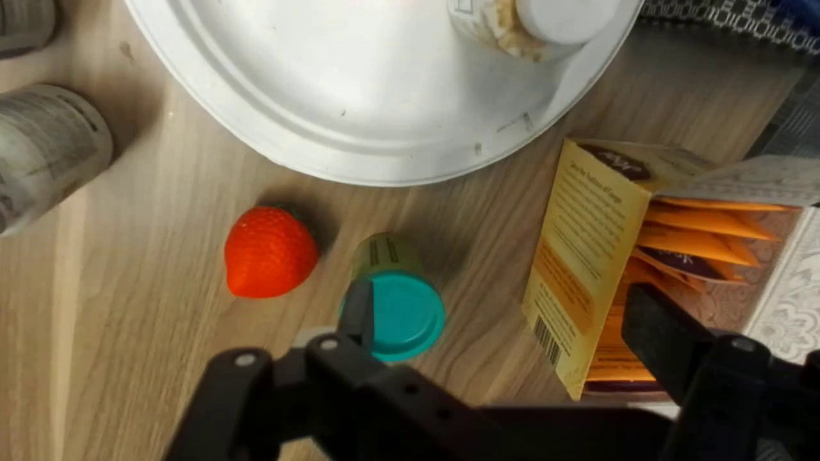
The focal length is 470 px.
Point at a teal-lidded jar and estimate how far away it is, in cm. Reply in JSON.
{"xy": [408, 306], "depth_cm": 22.3}
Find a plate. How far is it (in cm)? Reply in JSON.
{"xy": [351, 87], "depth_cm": 22.2}
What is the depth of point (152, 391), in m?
0.30
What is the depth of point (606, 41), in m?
0.21
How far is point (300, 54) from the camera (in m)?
0.21
